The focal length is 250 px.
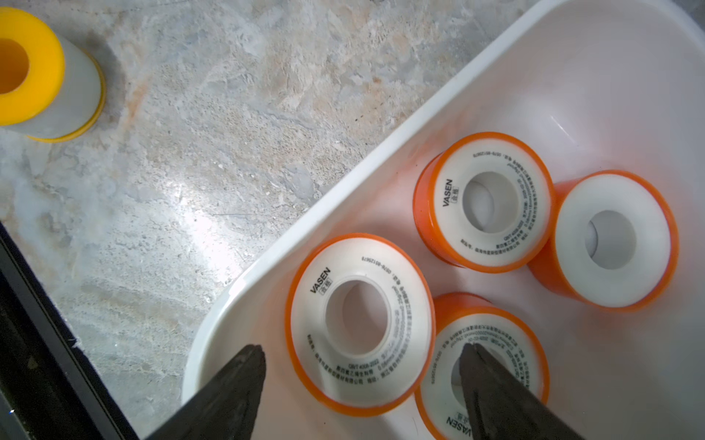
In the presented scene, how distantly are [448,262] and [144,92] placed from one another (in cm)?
20.6

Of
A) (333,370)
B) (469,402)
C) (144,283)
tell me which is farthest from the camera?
(144,283)

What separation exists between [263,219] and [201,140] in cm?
5.8

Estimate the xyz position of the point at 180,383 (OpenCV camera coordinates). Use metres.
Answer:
(-0.104, 0.091, 0.145)

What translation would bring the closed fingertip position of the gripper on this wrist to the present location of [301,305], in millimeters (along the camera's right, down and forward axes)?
(-27, -11, 22)

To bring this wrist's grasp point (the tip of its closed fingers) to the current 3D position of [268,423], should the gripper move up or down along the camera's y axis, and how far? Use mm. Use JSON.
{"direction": "down", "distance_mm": 30}

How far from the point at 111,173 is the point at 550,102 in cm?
26.6

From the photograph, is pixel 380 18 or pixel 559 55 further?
pixel 380 18

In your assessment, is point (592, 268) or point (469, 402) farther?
point (592, 268)

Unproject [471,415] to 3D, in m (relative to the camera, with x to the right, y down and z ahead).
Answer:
(0.042, 0.069, 0.093)

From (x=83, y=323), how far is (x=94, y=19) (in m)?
0.168

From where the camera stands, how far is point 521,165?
0.429 ft

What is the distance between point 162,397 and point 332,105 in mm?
191

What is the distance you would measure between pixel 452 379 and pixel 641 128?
0.159m

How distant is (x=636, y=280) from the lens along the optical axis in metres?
0.132

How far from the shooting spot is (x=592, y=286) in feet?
0.434

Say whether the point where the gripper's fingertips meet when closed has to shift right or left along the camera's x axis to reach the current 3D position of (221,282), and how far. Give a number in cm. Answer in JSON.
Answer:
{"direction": "left", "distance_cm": 8.2}

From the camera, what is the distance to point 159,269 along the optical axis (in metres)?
0.145

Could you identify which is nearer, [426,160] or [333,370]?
[333,370]

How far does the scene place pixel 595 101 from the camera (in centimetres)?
13.7

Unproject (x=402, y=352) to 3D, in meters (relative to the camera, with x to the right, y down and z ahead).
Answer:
(0.021, 0.060, 0.117)

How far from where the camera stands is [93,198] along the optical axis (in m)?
0.144

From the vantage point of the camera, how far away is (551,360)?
0.154 meters

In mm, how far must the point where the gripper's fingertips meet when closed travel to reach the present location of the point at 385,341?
27

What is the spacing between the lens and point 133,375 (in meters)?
0.143

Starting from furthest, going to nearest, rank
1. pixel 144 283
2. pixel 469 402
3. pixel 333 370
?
pixel 144 283 > pixel 333 370 > pixel 469 402

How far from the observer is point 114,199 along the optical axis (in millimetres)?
145
